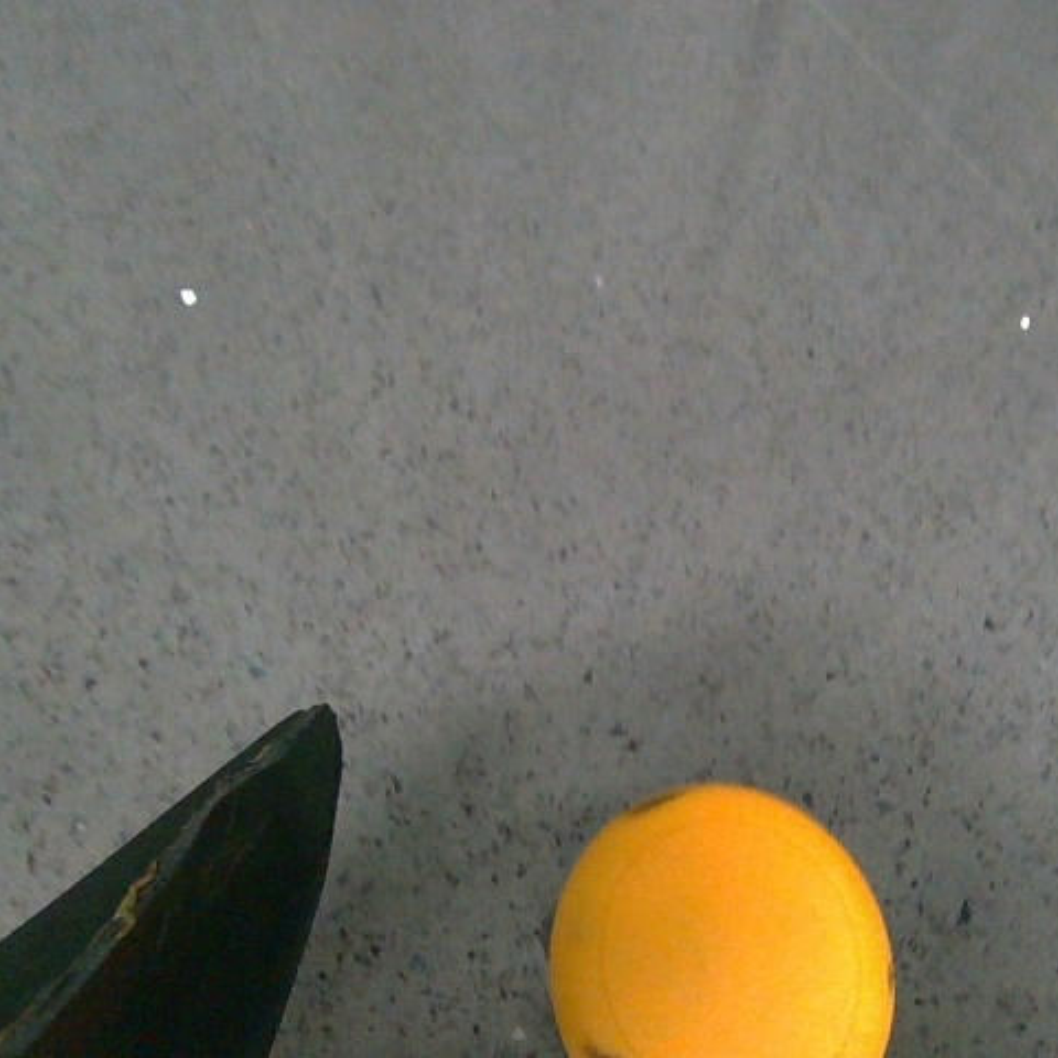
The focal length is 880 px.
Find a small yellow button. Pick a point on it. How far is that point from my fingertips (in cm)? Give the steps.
Where the fingertips would meet: pixel (691, 727), depth ≈ 10.2 cm
Small yellow button: pixel (721, 920), depth ≈ 9.0 cm
Ahead = object depth − fingertip depth = 9.0 − 10.2 = -1.2 cm
Right of the fingertips ≈ 0.2 cm
Down from the fingertips ≈ 1.8 cm
Straight-line distance = √(ahead² + right² + down²) = √((-1.2)² + 0.2² + 1.8²) = 2.2 cm
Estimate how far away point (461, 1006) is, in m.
0.153
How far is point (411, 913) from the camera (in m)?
0.161
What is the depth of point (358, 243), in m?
0.265
